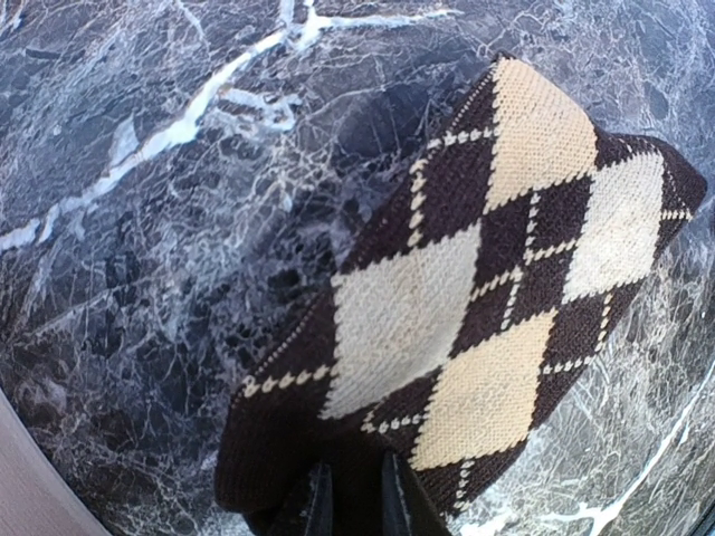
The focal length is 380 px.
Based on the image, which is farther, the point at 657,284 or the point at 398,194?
the point at 657,284

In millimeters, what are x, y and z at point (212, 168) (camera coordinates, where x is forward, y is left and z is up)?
(90, 34, 26)

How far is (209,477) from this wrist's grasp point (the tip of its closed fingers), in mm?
43

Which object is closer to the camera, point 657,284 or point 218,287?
point 218,287

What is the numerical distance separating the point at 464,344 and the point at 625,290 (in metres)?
0.049

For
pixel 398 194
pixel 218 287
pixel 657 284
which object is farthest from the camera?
pixel 657 284

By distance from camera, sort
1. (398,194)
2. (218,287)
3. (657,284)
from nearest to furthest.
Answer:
(398,194)
(218,287)
(657,284)

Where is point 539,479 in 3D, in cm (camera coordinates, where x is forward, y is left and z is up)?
(11.0, -6.7, -7.4)

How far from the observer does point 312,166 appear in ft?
0.308

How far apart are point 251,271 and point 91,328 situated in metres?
0.049

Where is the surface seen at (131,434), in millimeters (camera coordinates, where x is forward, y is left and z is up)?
(91, 62, -47)

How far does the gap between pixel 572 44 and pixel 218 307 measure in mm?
143

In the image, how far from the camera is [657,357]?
11.5 centimetres

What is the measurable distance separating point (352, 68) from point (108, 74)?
2.73 inches

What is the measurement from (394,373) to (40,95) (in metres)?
0.126

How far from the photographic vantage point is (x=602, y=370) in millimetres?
111

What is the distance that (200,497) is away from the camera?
0.310ft

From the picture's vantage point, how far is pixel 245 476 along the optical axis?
2.77 inches

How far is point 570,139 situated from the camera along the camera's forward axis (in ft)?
0.242

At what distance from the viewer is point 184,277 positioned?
0.298 ft

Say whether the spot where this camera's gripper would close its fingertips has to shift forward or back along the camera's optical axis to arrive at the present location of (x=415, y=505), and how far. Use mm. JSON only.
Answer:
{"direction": "back", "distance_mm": 27}

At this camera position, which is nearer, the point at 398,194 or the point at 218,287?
the point at 398,194

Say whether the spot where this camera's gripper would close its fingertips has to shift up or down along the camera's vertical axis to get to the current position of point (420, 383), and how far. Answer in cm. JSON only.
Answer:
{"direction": "up", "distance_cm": 2.6}

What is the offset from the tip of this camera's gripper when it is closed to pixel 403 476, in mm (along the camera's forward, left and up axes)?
(-15, -10, 7)

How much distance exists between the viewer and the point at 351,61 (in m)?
0.093

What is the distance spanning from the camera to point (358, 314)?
0.072 metres

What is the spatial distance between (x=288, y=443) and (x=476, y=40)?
120 millimetres
